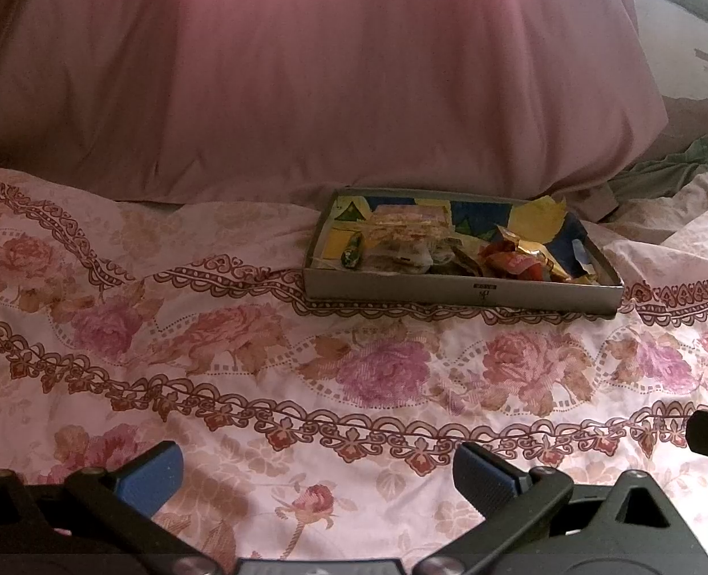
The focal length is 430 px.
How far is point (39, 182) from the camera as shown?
1.623 ft

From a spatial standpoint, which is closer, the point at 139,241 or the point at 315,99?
the point at 139,241

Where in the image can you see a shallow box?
[461,290]

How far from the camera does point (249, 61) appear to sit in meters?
0.638

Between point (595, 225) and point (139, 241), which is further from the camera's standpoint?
point (595, 225)

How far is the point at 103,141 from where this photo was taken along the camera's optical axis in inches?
28.33

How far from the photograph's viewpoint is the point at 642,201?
2.103 ft

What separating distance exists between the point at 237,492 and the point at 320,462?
0.066 metres

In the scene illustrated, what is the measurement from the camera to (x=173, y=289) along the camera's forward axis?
426 mm

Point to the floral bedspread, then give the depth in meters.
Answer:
(199, 356), 0.361 meters

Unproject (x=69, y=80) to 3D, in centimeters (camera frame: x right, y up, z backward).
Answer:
(-52.6, 42.4, -61.0)

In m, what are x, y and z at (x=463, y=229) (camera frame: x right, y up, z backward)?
(0.158, 0.087, -0.598)

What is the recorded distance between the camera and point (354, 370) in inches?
14.10

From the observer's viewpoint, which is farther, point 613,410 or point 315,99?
point 315,99

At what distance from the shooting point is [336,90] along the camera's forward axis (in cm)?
68.0

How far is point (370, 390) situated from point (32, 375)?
334 millimetres

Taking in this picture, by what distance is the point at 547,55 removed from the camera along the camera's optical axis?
21.64 inches

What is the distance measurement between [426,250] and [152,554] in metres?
0.379

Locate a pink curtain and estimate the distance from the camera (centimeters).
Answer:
(302,61), 65.1 centimeters

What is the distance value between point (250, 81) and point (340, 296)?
459mm

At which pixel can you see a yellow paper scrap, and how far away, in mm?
[542, 215], 594 mm
